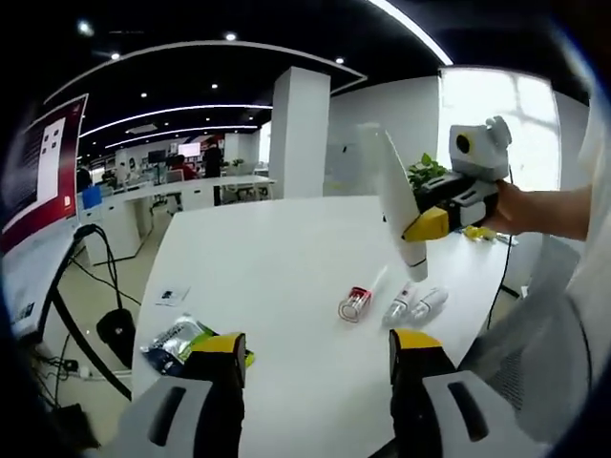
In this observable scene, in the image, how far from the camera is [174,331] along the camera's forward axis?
0.238 metres

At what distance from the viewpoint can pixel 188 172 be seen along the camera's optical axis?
344.5cm

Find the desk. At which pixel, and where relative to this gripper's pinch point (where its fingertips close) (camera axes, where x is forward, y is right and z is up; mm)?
[286,267], offset (338, -62, -9)

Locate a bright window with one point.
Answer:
(496, 110)

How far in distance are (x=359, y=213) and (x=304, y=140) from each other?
7.178 ft

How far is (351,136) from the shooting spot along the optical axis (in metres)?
3.203

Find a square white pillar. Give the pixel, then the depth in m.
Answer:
[298,134], 2.595 m

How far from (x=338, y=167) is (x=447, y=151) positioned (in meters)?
2.028

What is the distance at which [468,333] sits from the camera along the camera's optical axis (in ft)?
0.844

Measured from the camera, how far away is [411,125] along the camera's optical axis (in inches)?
89.83

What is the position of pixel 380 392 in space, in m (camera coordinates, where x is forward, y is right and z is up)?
(0.186, 0.080, -0.183)

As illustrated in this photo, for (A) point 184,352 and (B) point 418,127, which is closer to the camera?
(A) point 184,352

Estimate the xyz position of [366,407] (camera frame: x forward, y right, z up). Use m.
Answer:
(0.168, 0.059, -0.191)

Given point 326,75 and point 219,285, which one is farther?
point 326,75

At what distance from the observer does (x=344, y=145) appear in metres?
3.358

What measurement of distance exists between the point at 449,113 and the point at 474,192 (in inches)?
110.78

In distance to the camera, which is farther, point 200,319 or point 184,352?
point 200,319

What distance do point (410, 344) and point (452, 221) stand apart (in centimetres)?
13.4

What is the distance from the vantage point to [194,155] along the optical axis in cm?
393.0

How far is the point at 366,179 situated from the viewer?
3141 millimetres
